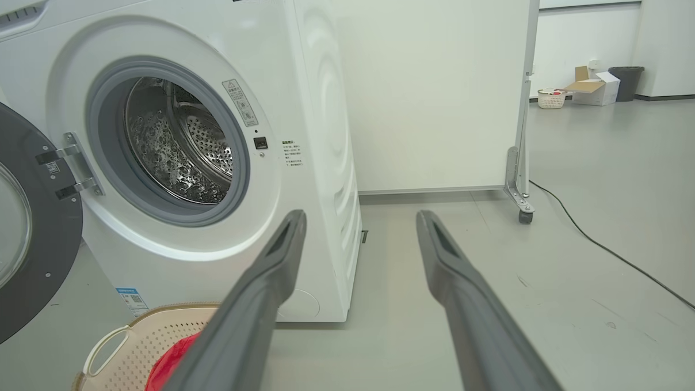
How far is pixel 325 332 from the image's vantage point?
0.657 meters

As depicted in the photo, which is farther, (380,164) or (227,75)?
(380,164)

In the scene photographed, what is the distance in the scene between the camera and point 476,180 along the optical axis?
1.073 m

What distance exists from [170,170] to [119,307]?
0.449m

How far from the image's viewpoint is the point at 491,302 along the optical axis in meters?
0.068

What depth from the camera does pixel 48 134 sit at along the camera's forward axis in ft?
1.657

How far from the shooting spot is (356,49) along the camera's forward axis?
0.909 metres

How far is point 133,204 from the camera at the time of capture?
0.576 metres

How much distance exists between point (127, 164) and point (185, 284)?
0.948 feet

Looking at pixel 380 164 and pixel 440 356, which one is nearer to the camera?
pixel 440 356

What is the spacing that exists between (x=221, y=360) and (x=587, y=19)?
337.5 centimetres

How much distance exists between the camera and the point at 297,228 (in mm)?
97

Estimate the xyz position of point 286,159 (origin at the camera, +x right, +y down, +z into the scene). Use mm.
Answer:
(-103, -61, 474)

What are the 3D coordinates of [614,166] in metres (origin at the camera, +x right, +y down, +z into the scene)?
(1.215, -0.131, 1.238)

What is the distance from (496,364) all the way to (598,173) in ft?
5.163

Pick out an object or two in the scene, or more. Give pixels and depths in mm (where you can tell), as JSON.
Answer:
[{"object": "red clothes", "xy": [168, 363]}, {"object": "cream basket", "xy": [115, 354], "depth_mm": 518}, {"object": "cardboard box", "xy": [595, 89], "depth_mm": 2210}, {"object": "black cable", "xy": [630, 264]}, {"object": "white washing machine", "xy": [322, 130], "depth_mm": 532}, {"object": "caster", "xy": [523, 216], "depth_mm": 940}]

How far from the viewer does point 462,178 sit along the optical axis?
1.077 meters

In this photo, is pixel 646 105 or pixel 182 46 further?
pixel 646 105
